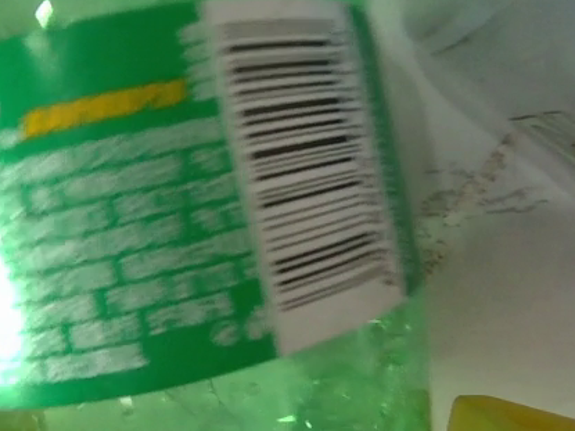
the point at x=323, y=166 depth - 0.066 meters
the point at x=517, y=265 distance to camera - 0.106 meters
the point at x=258, y=94 → the point at x=323, y=166 length - 0.012 meters
measured distance the point at x=480, y=257 to the point at x=517, y=265 - 0.007 meters
